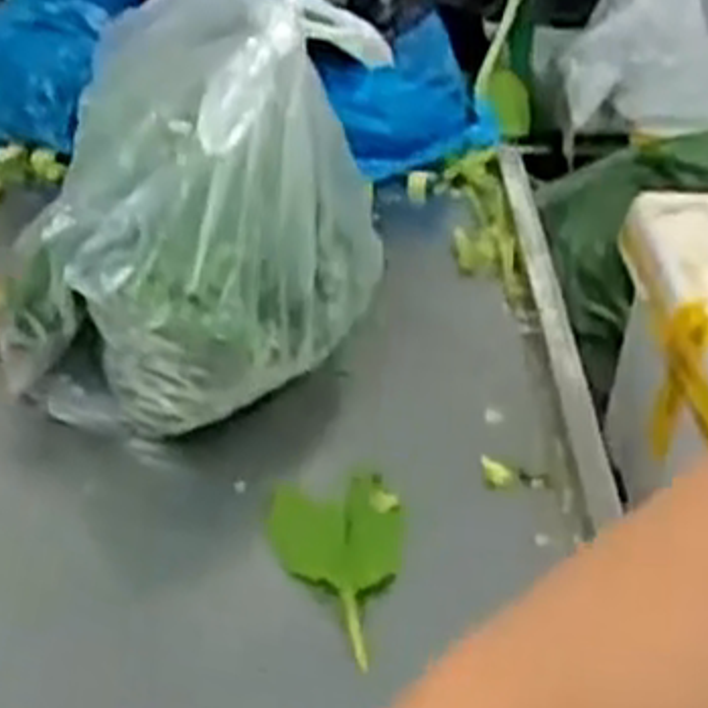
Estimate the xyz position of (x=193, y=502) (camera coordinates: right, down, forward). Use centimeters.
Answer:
(-8.8, 8.1, 84.6)

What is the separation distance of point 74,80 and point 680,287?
54.8 cm

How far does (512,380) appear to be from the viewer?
935mm

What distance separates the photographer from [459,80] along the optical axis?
1.101 meters

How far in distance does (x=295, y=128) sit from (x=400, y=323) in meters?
0.174

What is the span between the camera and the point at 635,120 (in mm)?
2486

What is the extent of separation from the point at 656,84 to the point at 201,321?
1.866 metres

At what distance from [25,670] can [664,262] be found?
79.4 centimetres

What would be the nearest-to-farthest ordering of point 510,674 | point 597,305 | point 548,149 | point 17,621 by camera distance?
point 510,674, point 17,621, point 597,305, point 548,149

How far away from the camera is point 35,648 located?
2.408 feet

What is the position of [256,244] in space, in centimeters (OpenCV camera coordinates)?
(-5.0, -5.6, 78.6)

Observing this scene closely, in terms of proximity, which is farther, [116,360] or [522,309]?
[522,309]

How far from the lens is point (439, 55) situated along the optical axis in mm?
1087

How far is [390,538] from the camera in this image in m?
0.778

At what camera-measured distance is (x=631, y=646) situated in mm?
327

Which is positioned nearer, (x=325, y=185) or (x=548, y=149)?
(x=325, y=185)

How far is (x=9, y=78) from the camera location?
1077 millimetres

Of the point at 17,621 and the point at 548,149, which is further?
the point at 548,149

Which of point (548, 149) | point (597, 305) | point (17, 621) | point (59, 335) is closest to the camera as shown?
point (17, 621)

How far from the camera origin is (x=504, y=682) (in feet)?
1.144

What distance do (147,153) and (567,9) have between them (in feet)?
1.897

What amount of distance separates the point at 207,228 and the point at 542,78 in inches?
70.41

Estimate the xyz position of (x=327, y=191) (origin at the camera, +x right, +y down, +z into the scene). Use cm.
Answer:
(-1.5, -8.8, 84.1)
